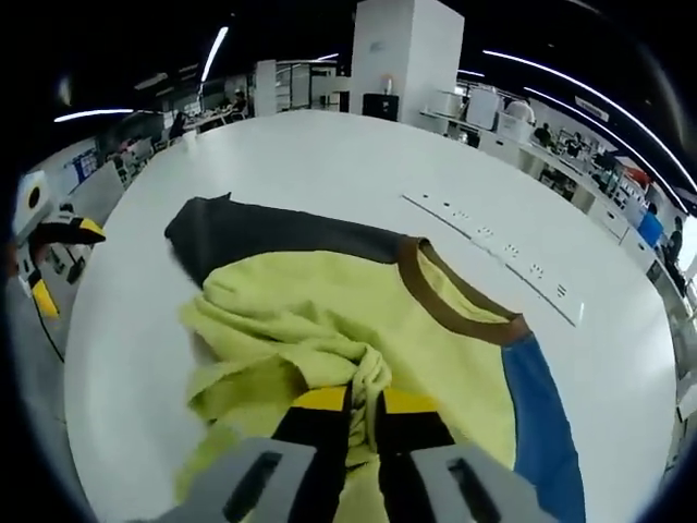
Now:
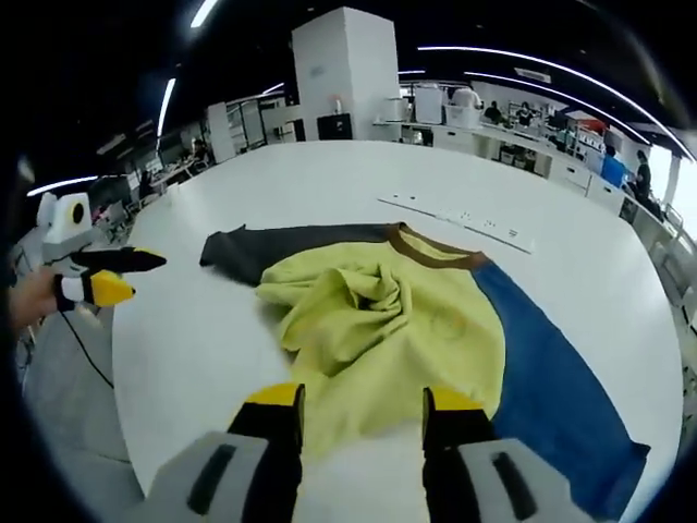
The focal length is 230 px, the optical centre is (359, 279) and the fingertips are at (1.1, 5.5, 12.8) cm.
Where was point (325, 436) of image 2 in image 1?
out of view
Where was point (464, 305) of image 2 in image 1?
[473, 415]
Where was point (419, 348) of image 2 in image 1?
[373, 501]
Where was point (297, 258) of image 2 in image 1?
[261, 264]
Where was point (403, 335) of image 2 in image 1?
[357, 482]
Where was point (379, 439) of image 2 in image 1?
out of view
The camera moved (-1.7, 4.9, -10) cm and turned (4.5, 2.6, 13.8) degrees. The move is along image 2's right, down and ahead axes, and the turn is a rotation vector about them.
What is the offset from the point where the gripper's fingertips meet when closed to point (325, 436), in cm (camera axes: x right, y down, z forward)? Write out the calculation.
Same point in image 1: out of view, so can't triangulate
Estimated depth ≈ 14.0 cm
Right of the camera ≈ -2.4 cm
Down from the camera ≈ 11.5 cm
From the fingertips = (right, down, depth) − fingertips = (-2.4, 11.5, 14.0) − (1.1, 5.5, 12.8) = (-3.5, 6.0, 1.2) cm
Between the fingers? no
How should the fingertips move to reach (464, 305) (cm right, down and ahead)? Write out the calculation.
Same point in image 1: (473, 415)
Lens distortion: too large to triangulate
Estimated depth ≈ 21.0 cm
Right of the camera ≈ 10.4 cm
Down from the camera ≈ 2.5 cm
From the fingertips = (right, down, depth) − fingertips = (10.4, 2.5, 21.0) − (1.1, 5.5, 12.8) = (9.3, -3.0, 8.2) cm
Between the fingers? no
